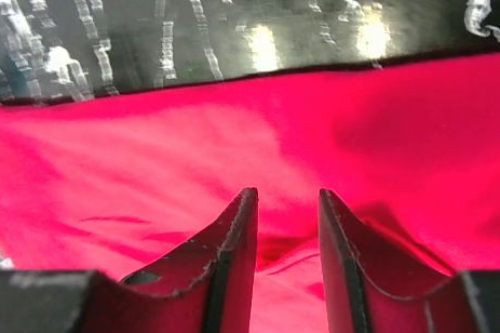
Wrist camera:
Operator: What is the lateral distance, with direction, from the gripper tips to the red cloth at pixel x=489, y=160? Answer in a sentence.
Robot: To line the gripper up with the red cloth at pixel x=489, y=160, it needs to move 63 mm to the right.
